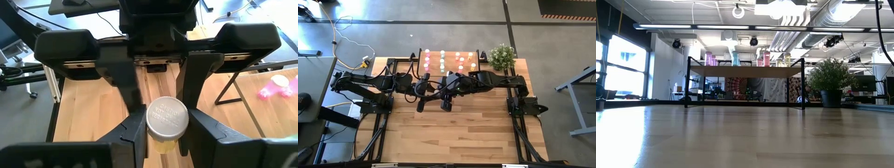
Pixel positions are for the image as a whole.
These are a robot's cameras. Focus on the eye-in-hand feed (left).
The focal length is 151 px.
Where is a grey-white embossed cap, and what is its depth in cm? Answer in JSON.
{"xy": [166, 122], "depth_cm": 8.7}
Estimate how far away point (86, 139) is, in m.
0.449
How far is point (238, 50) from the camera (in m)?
0.119
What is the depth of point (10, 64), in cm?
147.4
